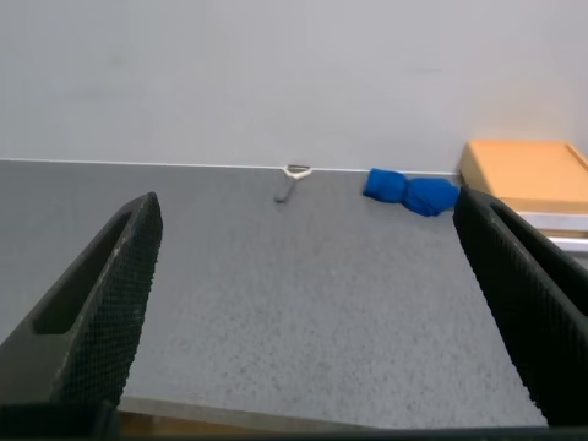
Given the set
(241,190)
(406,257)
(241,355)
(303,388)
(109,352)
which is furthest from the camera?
(241,190)

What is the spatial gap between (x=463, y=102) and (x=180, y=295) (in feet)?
2.078

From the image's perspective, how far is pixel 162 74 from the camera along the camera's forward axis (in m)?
0.812

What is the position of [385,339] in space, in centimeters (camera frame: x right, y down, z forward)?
(12.0, 15.8, 52.9)

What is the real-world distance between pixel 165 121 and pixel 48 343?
0.876m

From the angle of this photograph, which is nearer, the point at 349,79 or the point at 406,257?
the point at 406,257

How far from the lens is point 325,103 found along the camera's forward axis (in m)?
0.808

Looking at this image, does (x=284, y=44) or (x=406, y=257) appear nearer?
(x=406, y=257)

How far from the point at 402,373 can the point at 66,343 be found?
1.594 feet

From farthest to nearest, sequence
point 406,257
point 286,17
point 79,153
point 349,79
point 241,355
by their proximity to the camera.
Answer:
1. point 79,153
2. point 349,79
3. point 286,17
4. point 406,257
5. point 241,355

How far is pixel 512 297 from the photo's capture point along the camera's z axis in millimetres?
92

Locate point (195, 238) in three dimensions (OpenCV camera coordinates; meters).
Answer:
(-0.178, 0.032, 0.707)

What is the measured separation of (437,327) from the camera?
544mm

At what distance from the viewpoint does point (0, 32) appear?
2.626ft

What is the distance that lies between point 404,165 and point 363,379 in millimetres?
515

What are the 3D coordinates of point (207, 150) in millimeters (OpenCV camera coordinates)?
(-199, -162, 900)

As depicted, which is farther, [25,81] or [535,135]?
[25,81]

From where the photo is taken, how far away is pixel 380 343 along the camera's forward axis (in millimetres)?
525

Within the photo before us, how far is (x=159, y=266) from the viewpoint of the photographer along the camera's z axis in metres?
0.649

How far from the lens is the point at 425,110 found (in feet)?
2.602

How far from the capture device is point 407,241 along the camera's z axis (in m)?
0.686

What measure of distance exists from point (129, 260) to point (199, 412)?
430mm

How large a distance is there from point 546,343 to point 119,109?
944mm
